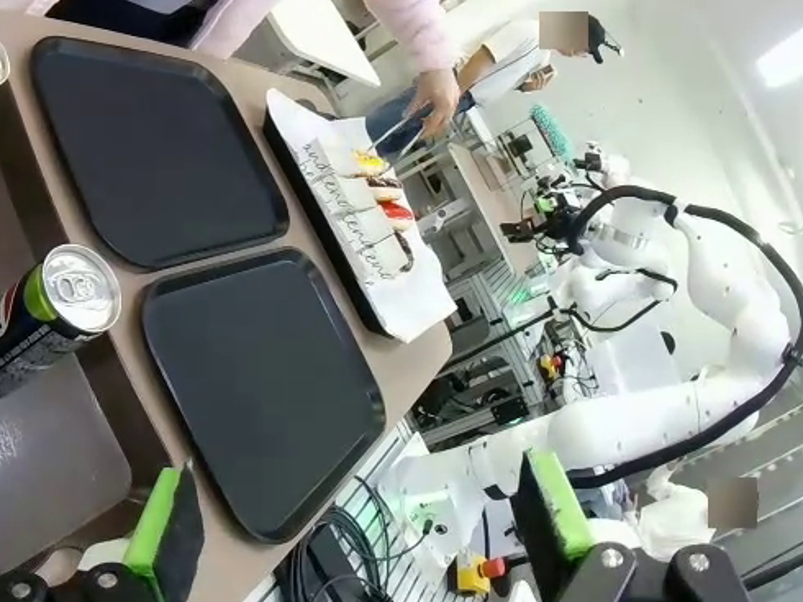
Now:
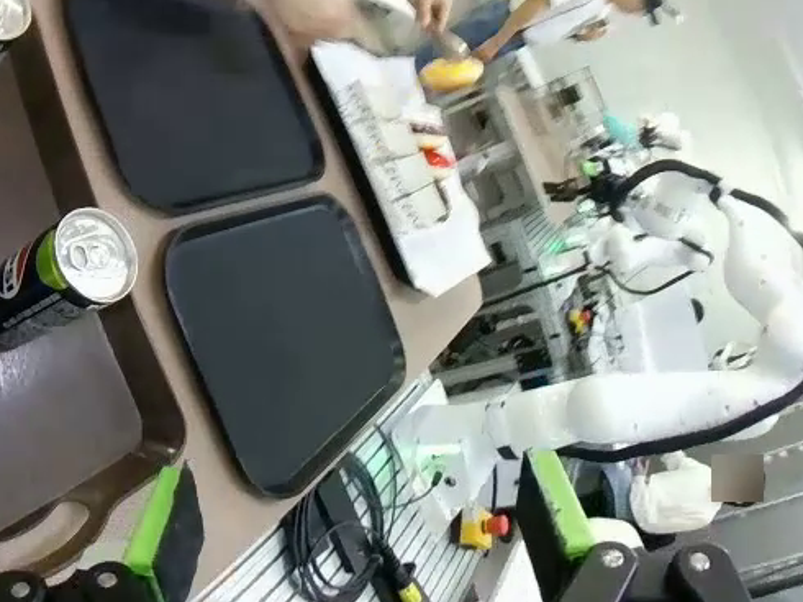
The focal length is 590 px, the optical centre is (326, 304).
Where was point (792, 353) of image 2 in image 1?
[763, 349]
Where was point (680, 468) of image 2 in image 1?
[672, 496]
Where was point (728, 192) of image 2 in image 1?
[683, 209]
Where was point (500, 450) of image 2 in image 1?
[487, 490]
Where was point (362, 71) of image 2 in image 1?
[318, 131]
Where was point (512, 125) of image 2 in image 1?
[465, 181]
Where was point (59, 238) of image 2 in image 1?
[46, 272]
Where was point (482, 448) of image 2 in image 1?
[469, 490]
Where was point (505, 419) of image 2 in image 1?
[488, 458]
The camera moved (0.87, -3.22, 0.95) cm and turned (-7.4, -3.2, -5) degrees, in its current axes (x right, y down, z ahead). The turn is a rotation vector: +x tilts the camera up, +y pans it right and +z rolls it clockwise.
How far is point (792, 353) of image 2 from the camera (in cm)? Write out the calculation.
In image 1: (763, 349)
Lens distortion: too large to triangulate
Depth ≈ 65.5 cm
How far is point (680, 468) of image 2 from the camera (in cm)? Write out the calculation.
In image 1: (672, 496)
Lens distortion: too large to triangulate
Depth ≈ 231.0 cm
